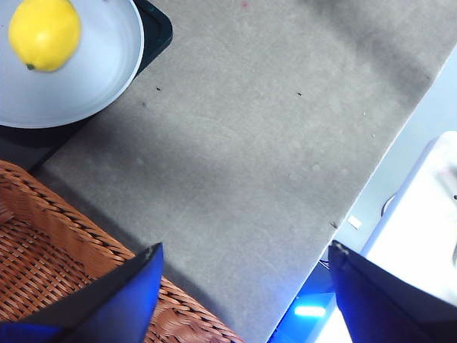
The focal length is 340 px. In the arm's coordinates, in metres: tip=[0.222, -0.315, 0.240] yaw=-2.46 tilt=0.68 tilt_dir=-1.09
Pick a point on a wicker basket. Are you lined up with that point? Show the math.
Wicker basket: at (43, 260)
Going straight down, the gripper lands at: (211, 278)
Offset right in the picture ≈ -0.154 m
Offset up in the picture ≈ 0.015 m
Picture right, in the arm's axes = (cos(yaw), sin(yaw)) = (cos(-2.46), sin(-2.46)) = (-0.777, -0.630)
Picture up, in the arm's axes = (-sin(yaw), cos(yaw)) = (0.630, -0.777)
Move = offset right × picture right + offset up × picture up = -0.154 × (-0.777, -0.630) + 0.015 × (0.630, -0.777) = (0.129, 0.085) m
New position = tip + move = (0.222, -0.315) + (0.129, 0.085) = (0.351, -0.230) m
Distance to move = √(0.129² + 0.085²) = 0.154 m
Lined up (within 0.02 m)? 0.154 ≥ 0.02, so no
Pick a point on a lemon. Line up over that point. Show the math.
Lemon: at (46, 32)
Going straight down, the gripper lands at: (211, 278)
Offset right in the picture ≈ -0.166 m
Offset up in the picture ≈ 0.221 m
Picture right, in the arm's axes = (cos(yaw), sin(yaw)) = (cos(-2.46), sin(-2.46)) = (-0.777, -0.630)
Picture up, in the arm's axes = (-sin(yaw), cos(yaw)) = (0.630, -0.777)
Move = offset right × picture right + offset up × picture up = -0.166 × (-0.777, -0.630) + 0.221 × (0.630, -0.777) = (0.268, -0.067) m
New position = tip + move = (0.222, -0.315) + (0.268, -0.067) = (0.490, -0.382) m
Distance to move = √(0.268² + (-0.067)²) = 0.276 m
Lined up to begin with (within 0.02 m)? 0.276 ≥ 0.02, so no
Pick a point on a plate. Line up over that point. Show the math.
Plate: at (97, 84)
Going straight down, the gripper lands at: (211, 278)
Offset right in the picture ≈ -0.127 m
Offset up in the picture ≈ 0.199 m
Picture right, in the arm's axes = (cos(yaw), sin(yaw)) = (cos(-2.46), sin(-2.46)) = (-0.777, -0.630)
Picture up, in the arm's axes = (-sin(yaw), cos(yaw)) = (0.630, -0.777)
Move = offset right × picture right + offset up × picture up = -0.127 × (-0.777, -0.630) + 0.199 × (0.630, -0.777) = (0.224, -0.075) m
New position = tip + move = (0.222, -0.315) + (0.224, -0.075) = (0.446, -0.390) m
Distance to move = √(0.224² + (-0.075)²) = 0.236 m
Lined up to begin with (within 0.02 m)? 0.236 ≥ 0.02, so no
